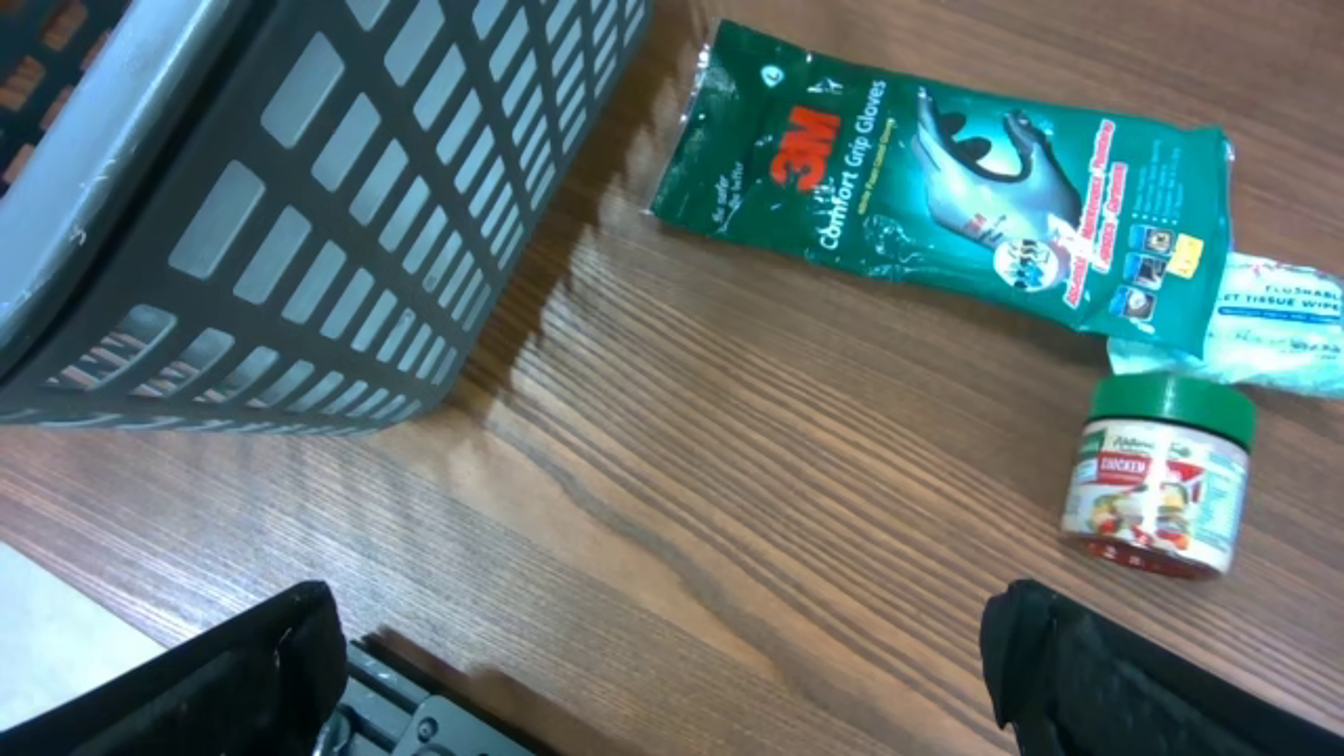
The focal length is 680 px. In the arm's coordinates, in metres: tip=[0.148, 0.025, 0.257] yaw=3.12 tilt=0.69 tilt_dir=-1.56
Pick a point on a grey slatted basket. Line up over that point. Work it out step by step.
Grey slatted basket: pixel (316, 190)
Going straight down, the gripper lands at: (682, 564)
Offset right in the image: about -0.097 m
Offset up in the image: about 0.101 m
Image right, in the arm's axes = (cos(yaw), sin(yaw)) = (cos(3.12), sin(3.12)) = (-1.000, 0.022)
Image up, in the arm's axes = (-sin(yaw), cos(yaw)) = (-0.022, -1.000)
Move = offset right * image right + offset up * image up = -0.097 * (-1.000, 0.022) + 0.101 * (-0.022, -1.000) = (0.095, -0.103) m
Target = tip + move = (0.148, 0.025) + (0.095, -0.103) = (0.243, -0.078) m
Length of the move = sqrt(0.095^2 + (-0.103)^2) = 0.140 m
Already lined up (within 0.02 m)? 0.140 >= 0.02, so no
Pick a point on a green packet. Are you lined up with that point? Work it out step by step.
Green packet: pixel (922, 179)
Going straight down, the gripper lands at: (682, 564)
Offset right in the image: about 0.132 m
Offset up in the image: about 0.211 m
Image right, in the arm's axes = (cos(yaw), sin(yaw)) = (cos(3.12), sin(3.12)) = (-1.000, 0.022)
Image up, in the arm's axes = (-sin(yaw), cos(yaw)) = (-0.022, -1.000)
Move = offset right * image right + offset up * image up = 0.132 * (-1.000, 0.022) + 0.211 * (-0.022, -1.000) = (-0.137, -0.208) m
Target = tip + move = (0.148, 0.025) + (-0.137, -0.208) = (0.011, -0.183) m
Length of the move = sqrt((-0.137)^2 + (-0.208)^2) = 0.249 m
Lined up (within 0.02 m)? 0.249 >= 0.02, so no
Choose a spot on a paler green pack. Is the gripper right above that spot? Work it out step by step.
Paler green pack: pixel (1271, 326)
Going straight down, the gripper lands at: (682, 564)
Offset right in the image: about 0.295 m
Offset up in the image: about 0.120 m
Image right, in the arm's axes = (cos(yaw), sin(yaw)) = (cos(3.12), sin(3.12)) = (-1.000, 0.022)
Image up, in the arm's axes = (-sin(yaw), cos(yaw)) = (-0.022, -1.000)
Move = offset right * image right + offset up * image up = 0.295 * (-1.000, 0.022) + 0.120 * (-0.022, -1.000) = (-0.298, -0.114) m
Target = tip + move = (0.148, 0.025) + (-0.298, -0.114) = (-0.150, -0.089) m
Length of the move = sqrt((-0.298)^2 + (-0.114)^2) = 0.319 m
Lined up (within 0.02 m)? 0.319 >= 0.02, so no
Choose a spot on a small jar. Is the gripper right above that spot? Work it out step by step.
Small jar: pixel (1160, 473)
Going straight down, the gripper lands at: (682, 564)
Offset right in the image: about 0.214 m
Offset up in the image: about 0.044 m
Image right, in the arm's axes = (cos(yaw), sin(yaw)) = (cos(3.12), sin(3.12)) = (-1.000, 0.022)
Image up, in the arm's axes = (-sin(yaw), cos(yaw)) = (-0.022, -1.000)
Move = offset right * image right + offset up * image up = 0.214 * (-1.000, 0.022) + 0.044 * (-0.022, -1.000) = (-0.215, -0.039) m
Target = tip + move = (0.148, 0.025) + (-0.215, -0.039) = (-0.067, -0.014) m
Length of the move = sqrt((-0.215)^2 + (-0.039)^2) = 0.219 m
Lined up (within 0.02 m)? 0.219 >= 0.02, so no
